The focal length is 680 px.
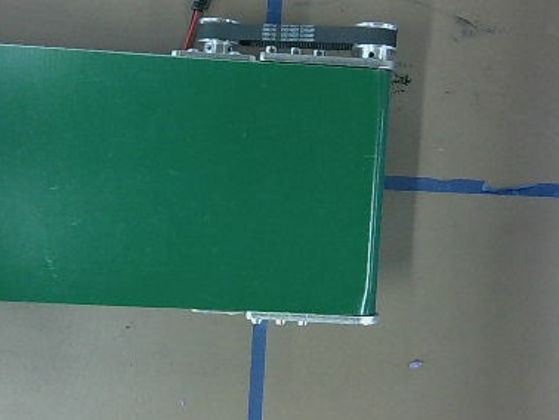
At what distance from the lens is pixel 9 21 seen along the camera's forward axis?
463 millimetres

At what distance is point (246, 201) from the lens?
40.9 centimetres

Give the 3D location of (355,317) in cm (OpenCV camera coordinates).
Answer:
(4.6, 6.5, 41.5)

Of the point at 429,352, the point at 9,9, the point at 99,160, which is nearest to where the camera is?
the point at 99,160

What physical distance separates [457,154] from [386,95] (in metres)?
0.100

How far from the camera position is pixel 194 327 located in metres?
0.485

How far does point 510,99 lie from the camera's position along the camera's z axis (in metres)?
0.481

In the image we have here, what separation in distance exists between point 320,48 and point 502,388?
0.919 feet

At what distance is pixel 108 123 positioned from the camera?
40.3 cm

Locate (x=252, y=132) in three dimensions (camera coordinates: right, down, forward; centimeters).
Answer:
(-1.6, -4.6, 40.6)

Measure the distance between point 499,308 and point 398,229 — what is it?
9.5 centimetres

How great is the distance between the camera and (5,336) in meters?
0.481

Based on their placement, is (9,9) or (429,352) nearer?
(9,9)

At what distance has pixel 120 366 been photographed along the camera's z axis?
0.486 metres

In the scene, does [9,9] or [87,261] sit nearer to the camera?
[87,261]

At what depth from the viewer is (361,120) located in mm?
408

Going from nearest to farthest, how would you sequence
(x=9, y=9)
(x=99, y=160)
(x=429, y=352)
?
1. (x=99, y=160)
2. (x=9, y=9)
3. (x=429, y=352)

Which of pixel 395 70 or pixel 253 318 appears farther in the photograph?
pixel 395 70

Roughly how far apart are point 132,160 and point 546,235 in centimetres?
29.6

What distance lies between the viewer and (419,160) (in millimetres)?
482

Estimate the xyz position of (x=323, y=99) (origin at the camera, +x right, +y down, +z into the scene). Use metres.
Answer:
(0.026, -0.066, 0.406)

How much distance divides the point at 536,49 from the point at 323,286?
0.232 m

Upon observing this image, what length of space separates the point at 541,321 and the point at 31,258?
1.159ft
